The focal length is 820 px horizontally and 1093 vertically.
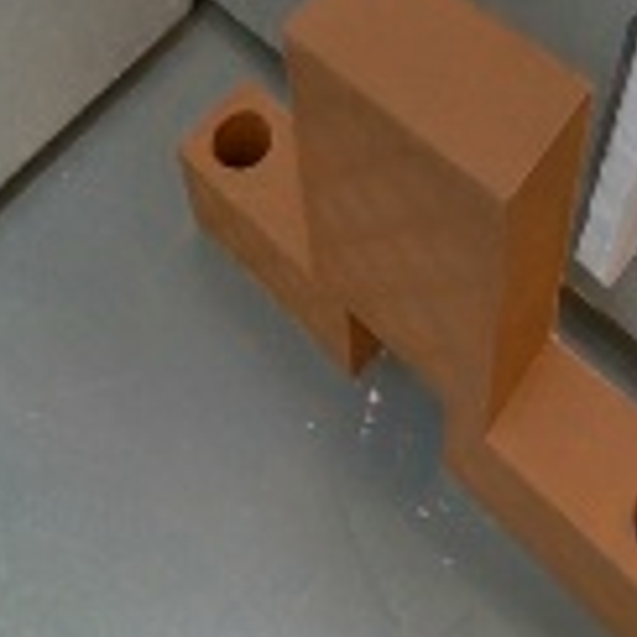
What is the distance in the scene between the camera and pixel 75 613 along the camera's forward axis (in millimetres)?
231

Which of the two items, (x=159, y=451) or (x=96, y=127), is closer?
(x=159, y=451)

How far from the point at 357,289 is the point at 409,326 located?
0.057 feet

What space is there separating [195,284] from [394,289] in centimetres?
9.5

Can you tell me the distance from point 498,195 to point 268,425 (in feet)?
0.385

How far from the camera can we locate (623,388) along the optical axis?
0.796ft

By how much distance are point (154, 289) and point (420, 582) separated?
0.113 m

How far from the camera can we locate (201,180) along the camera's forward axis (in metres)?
0.259

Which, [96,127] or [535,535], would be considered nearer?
[535,535]

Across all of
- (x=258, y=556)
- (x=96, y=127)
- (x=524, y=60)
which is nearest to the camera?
(x=524, y=60)

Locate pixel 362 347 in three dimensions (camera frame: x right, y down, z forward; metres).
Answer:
(0.014, 0.006, 0.247)

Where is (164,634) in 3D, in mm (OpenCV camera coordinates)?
(-40, 62, 226)

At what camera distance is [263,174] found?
25.0cm

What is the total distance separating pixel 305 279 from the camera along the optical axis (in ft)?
0.780

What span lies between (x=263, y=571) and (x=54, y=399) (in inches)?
3.13

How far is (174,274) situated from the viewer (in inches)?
10.87

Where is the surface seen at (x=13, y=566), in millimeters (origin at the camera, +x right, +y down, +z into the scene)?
(-84, 51, 238)

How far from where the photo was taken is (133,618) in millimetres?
229

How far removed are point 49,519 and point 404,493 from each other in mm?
101

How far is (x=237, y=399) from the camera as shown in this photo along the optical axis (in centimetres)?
25.4

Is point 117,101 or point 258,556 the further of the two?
point 117,101

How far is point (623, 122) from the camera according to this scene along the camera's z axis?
0.113m

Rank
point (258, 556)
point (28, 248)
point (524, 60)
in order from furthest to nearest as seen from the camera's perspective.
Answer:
1. point (28, 248)
2. point (258, 556)
3. point (524, 60)
